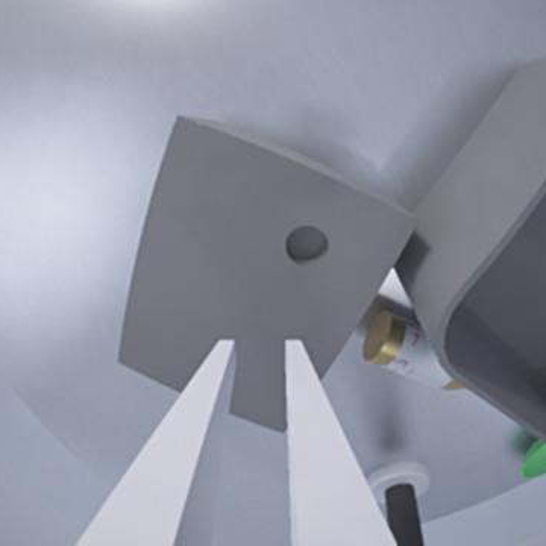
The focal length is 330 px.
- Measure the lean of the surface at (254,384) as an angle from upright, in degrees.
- ~90°.
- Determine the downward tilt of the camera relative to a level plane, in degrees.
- ~66°.
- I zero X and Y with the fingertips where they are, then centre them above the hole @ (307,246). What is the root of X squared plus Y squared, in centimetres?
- ~4 centimetres.
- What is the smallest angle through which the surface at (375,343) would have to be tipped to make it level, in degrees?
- ~89°.
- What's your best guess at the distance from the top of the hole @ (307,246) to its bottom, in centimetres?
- ~1 centimetre.
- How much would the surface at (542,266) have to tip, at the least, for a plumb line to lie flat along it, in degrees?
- ~90°.
